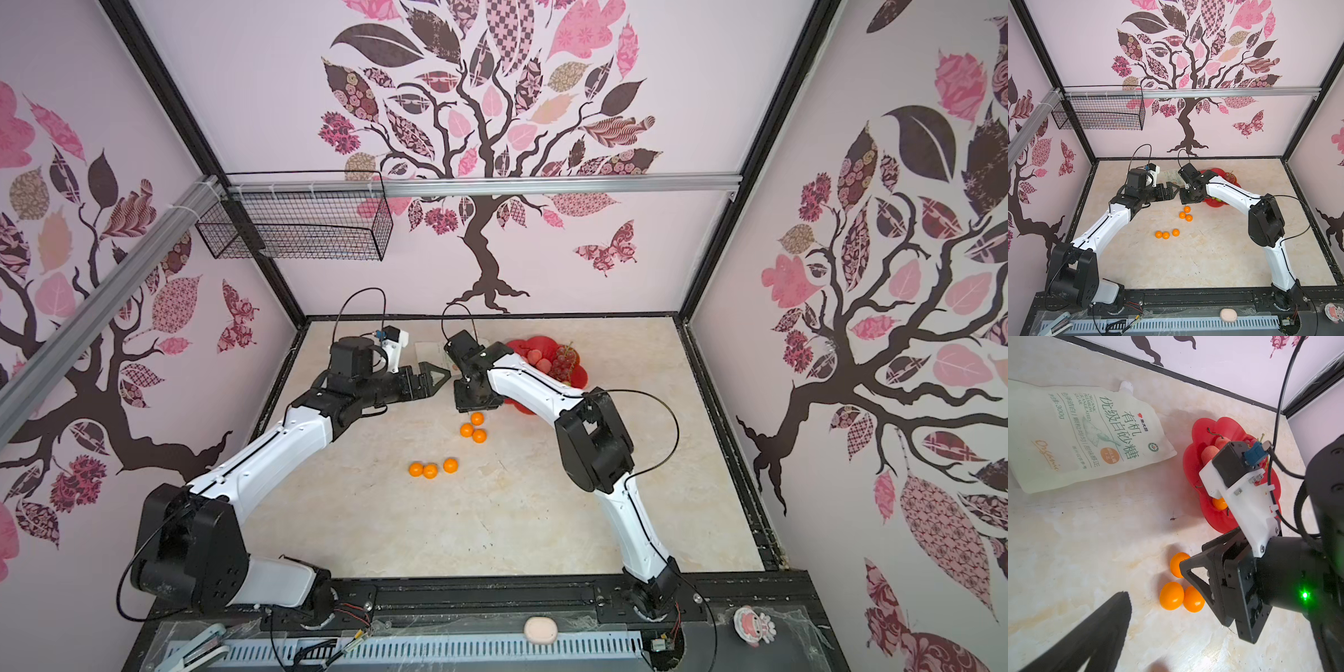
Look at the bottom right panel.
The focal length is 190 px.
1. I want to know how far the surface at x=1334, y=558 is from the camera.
about 9.0 cm
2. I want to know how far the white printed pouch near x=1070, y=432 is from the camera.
about 27.8 cm
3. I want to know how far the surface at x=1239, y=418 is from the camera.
about 49.1 cm
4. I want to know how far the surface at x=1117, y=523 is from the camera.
about 28.2 cm
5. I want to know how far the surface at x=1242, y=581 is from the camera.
about 13.4 cm
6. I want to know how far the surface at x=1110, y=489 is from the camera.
about 29.2 cm
